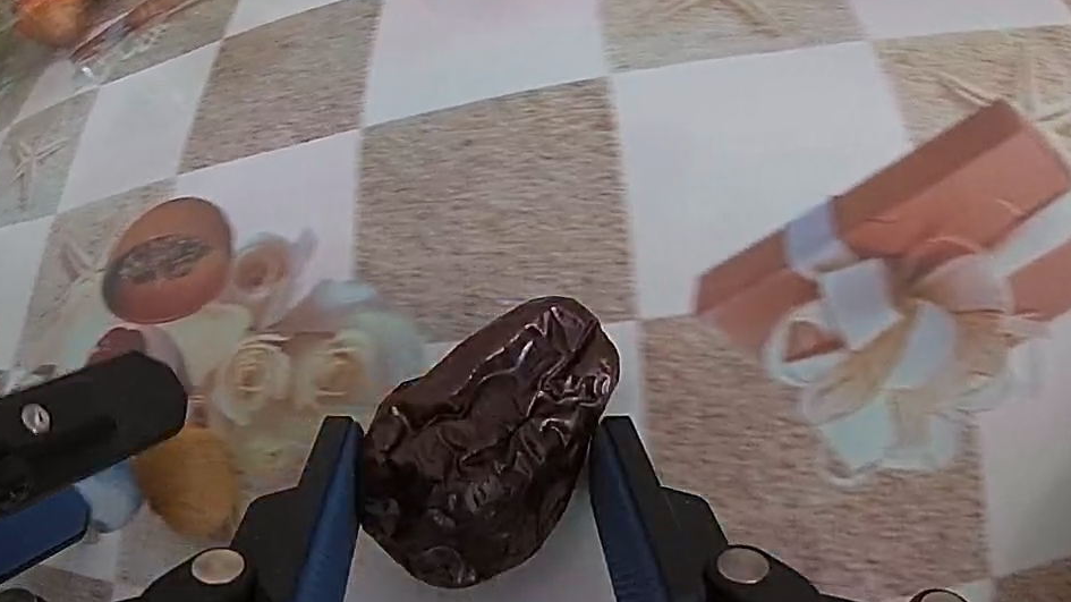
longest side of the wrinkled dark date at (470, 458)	5.2 cm
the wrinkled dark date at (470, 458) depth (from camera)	10.4 cm
